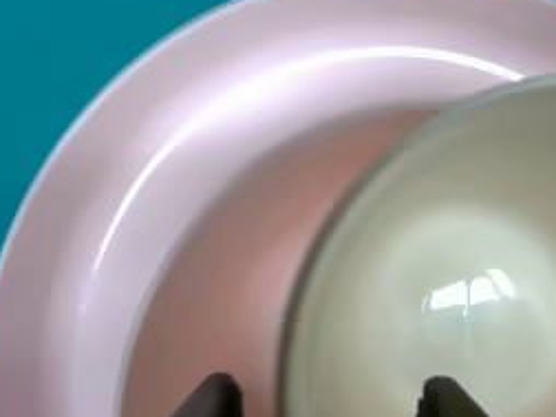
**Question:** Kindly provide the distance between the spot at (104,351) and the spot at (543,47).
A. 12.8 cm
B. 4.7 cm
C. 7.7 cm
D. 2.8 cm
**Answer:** A.

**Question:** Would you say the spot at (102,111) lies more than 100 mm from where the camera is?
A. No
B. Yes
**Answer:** B.

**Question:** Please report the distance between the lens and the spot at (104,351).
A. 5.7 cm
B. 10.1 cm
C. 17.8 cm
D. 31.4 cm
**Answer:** C.

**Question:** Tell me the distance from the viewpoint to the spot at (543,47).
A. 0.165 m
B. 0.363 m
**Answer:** A.

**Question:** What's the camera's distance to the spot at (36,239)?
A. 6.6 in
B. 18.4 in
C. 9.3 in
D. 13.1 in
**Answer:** A.

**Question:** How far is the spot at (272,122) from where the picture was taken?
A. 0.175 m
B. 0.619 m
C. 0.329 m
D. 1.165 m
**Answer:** A.

